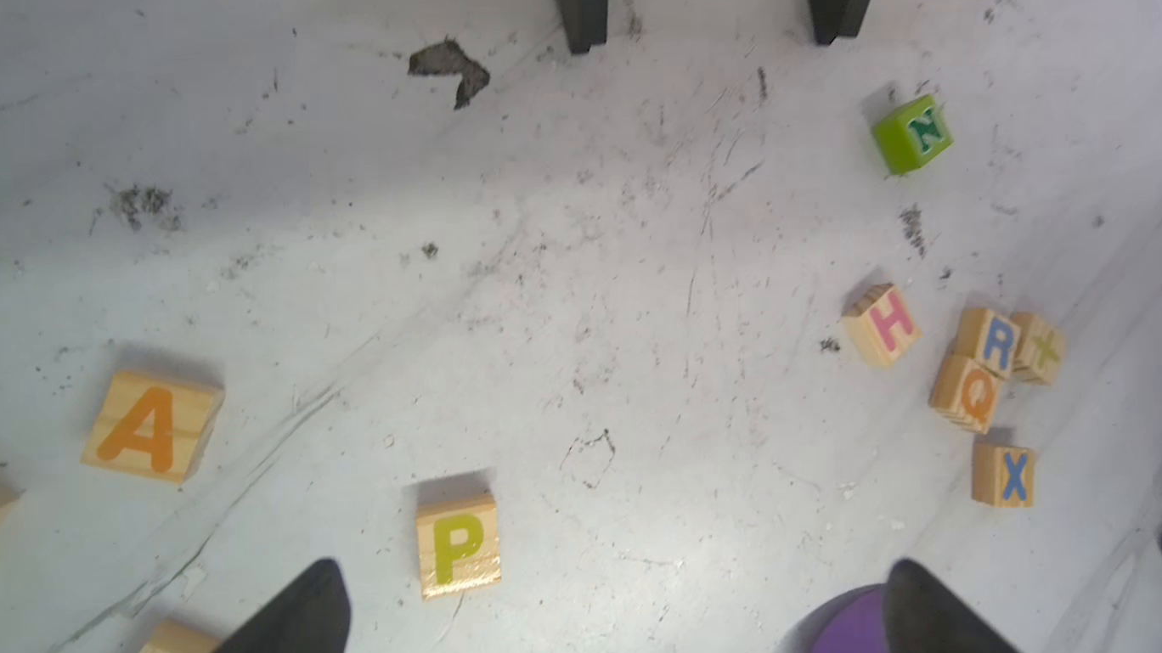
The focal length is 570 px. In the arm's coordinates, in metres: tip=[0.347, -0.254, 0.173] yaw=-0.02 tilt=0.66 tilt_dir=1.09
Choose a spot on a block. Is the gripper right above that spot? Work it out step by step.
Block: pixel (149, 428)
Going straight down, the gripper lands at: (505, 439)
Offset right in the image ≈ -0.120 m
Offset up in the image ≈ 0.013 m
Image right, in the arm's axes = (cos(yaw), sin(yaw)) = (cos(-0.02), sin(-0.02)) = (1.000, -0.020)
Image up, in the arm's axes = (-sin(yaw), cos(yaw)) = (0.020, 1.000)
Move = offset right · image right + offset up · image up = -0.120 · (1.000, -0.020) + 0.013 · (0.020, 1.000) = (-0.120, 0.015) m
Target = tip + move = (0.347, -0.254) + (-0.120, 0.015) = (0.227, -0.239) m
Length of the move = √((-0.120)² + 0.015²) = 0.121 m
Lined up (within 0.02 m)? 0.121 ≥ 0.02, so no
